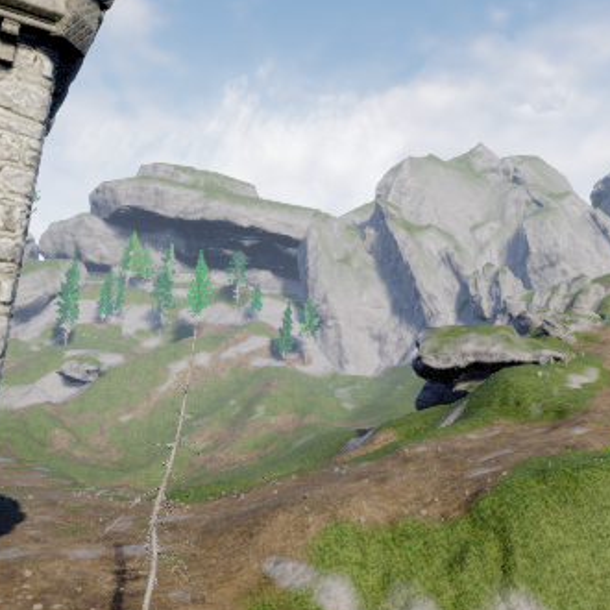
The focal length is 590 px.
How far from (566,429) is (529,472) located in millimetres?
8336

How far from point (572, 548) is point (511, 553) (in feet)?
7.23

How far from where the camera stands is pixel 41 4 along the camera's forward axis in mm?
12166

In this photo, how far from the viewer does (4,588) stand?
2182cm

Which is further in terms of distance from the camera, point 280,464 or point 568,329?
point 280,464

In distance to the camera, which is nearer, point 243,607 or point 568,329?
point 243,607

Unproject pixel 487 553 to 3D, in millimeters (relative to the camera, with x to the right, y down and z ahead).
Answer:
(7001, 9149, 23596)

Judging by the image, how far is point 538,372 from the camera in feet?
141

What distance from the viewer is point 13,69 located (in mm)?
12368

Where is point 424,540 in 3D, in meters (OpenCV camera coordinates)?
(4.87, 9.10, 24.88)

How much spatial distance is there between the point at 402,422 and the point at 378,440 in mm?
6402

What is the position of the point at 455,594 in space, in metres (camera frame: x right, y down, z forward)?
(5.56, 10.18, 22.82)

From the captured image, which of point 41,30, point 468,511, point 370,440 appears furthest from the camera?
point 370,440

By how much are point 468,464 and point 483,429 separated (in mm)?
7328

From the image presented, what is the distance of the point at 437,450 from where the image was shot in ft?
109

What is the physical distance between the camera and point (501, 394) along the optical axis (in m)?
41.8

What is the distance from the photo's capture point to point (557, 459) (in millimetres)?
27341

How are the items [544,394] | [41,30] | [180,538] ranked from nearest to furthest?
1. [41,30]
2. [180,538]
3. [544,394]

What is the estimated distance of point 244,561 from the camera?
81.5 ft

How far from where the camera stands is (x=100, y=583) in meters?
23.1

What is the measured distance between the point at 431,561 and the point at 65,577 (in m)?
13.4

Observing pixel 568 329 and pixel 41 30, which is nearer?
pixel 41 30

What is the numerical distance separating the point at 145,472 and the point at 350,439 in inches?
1124
